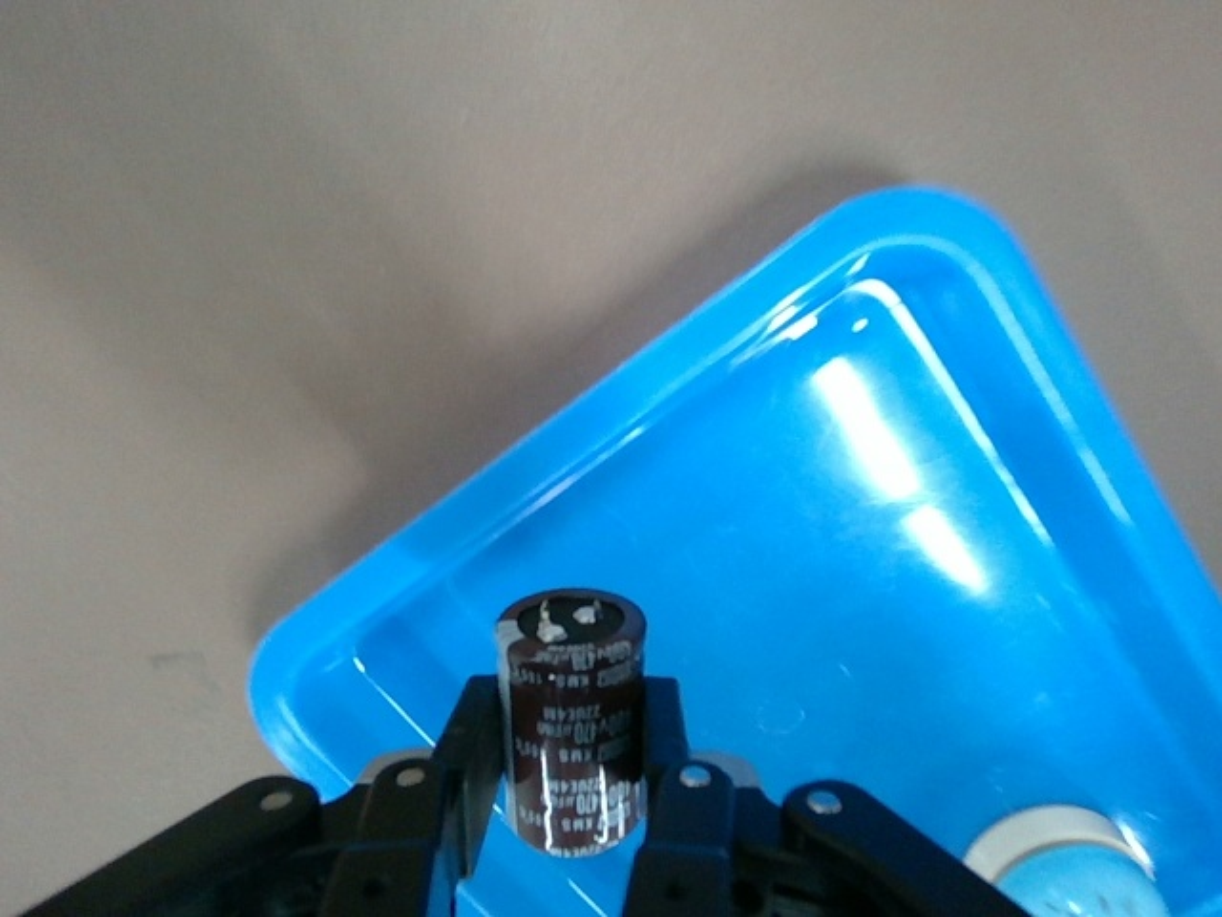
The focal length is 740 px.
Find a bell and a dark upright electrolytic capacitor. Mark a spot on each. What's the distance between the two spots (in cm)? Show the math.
Bell: pixel (1068, 870), depth ~ 25.9 cm
Dark upright electrolytic capacitor: pixel (569, 669), depth ~ 13.8 cm
Gap in the image plane ~ 19.8 cm
Depth gap = 25.9 - 13.8 = 12.1 cm
Total distance = sqrt(gap in the image plane**2 + depth gap**2) = sqrt(19.8**2 + 12.1**2) = 23.2 cm
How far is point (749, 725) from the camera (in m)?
0.26
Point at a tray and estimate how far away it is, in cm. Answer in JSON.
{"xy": [898, 554], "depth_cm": 24.3}
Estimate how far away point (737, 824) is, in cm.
11.2
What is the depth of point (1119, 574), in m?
0.22
